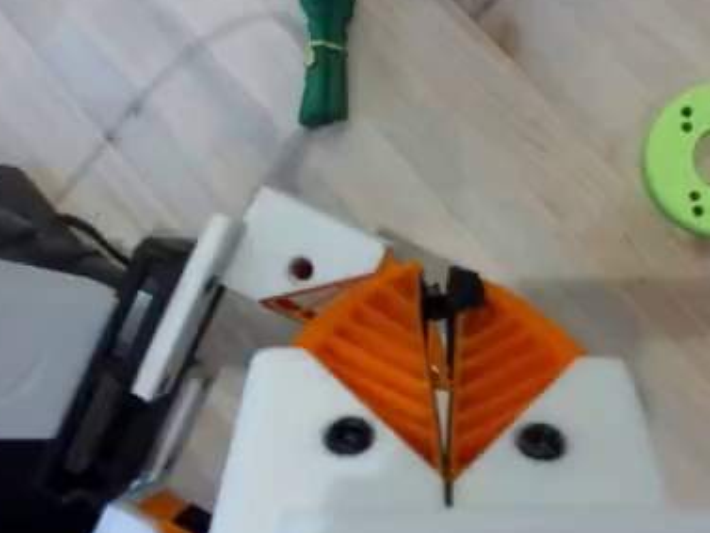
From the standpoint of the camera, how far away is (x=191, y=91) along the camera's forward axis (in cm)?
46.6

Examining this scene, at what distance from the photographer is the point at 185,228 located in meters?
0.464

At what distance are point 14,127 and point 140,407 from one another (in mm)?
304

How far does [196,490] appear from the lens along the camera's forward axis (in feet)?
1.507

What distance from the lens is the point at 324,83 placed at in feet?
1.383

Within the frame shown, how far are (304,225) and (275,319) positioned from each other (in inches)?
8.04

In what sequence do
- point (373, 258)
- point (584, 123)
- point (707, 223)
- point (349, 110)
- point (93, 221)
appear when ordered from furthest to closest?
point (93, 221)
point (349, 110)
point (584, 123)
point (707, 223)
point (373, 258)

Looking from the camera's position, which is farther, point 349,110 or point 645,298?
point 349,110

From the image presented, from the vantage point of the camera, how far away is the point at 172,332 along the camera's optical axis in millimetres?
248

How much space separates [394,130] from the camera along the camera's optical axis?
0.433 meters

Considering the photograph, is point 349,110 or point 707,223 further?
point 349,110

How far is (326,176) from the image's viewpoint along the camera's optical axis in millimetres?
443

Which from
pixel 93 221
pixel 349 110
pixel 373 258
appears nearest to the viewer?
pixel 373 258

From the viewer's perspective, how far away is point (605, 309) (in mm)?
400

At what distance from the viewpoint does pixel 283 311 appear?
269 mm

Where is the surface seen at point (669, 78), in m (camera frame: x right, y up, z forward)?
(0.188, 0.113, 0.394)

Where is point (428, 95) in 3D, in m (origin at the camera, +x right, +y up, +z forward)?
(0.046, 0.108, 0.428)

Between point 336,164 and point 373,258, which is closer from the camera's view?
point 373,258

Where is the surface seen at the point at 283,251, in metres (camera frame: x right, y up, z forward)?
(-0.025, 0.006, 0.254)

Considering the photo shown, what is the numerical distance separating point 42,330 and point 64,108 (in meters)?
0.292

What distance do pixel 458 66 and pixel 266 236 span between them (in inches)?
8.89

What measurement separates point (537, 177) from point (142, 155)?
0.850ft

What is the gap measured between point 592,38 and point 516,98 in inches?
2.29
